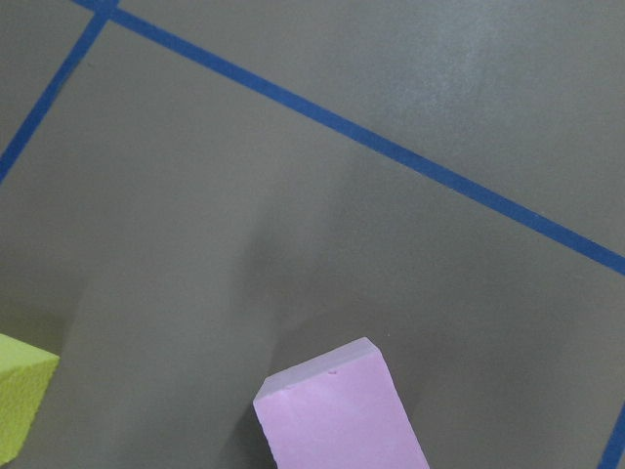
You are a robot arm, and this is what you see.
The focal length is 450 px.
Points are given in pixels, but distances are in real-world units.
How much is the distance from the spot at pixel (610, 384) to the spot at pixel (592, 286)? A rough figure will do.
2 in.
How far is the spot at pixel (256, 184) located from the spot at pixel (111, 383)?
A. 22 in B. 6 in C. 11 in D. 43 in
B
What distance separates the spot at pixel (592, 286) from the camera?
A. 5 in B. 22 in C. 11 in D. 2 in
C
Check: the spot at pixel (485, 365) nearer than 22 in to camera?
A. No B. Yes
B
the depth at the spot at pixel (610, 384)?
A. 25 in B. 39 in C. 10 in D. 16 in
C
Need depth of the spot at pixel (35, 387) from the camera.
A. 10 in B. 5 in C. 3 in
A
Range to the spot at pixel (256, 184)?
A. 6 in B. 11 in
B
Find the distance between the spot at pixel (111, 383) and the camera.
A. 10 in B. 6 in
A
